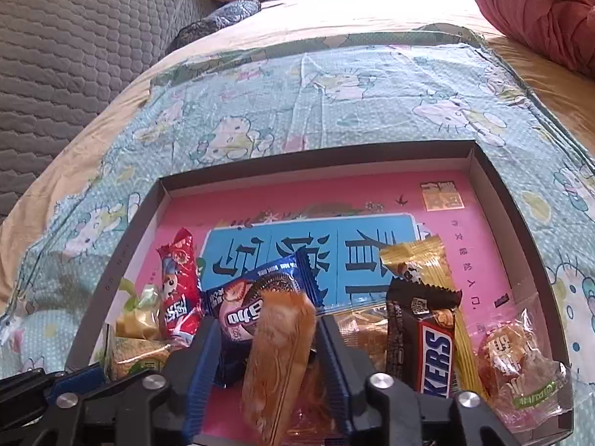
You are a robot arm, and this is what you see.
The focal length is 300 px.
<question>The orange cat-print packet at <278, 359> is staying where it is; to get the red packet at <178, 290> there, must it go farther from the camera or closer to it?</question>
<answer>Closer</answer>
<question>Holding the camera still, in which sideways direction must the gold packet at <416, 259> be moved to be centred in the image?</question>
<answer>Left</answer>
<question>Toward the orange cat-print packet at <278, 359>: must the red packet at <178, 290> shift left or right in the frame?</question>
<answer>Right</answer>
<question>At a 4 cm opening, is the red packet at <178, 290> too wide for the gripper fingers?</question>
<answer>No</answer>
<question>Compared with the red packet at <178, 290>, is the orange cat-print packet at <278, 359> down or up in the picture?</question>
<answer>Down</answer>
<question>Quick one: in the image, is the orange cat-print packet at <278, 359> down or up from the gold packet at <416, 259>?</question>
<answer>Down</answer>
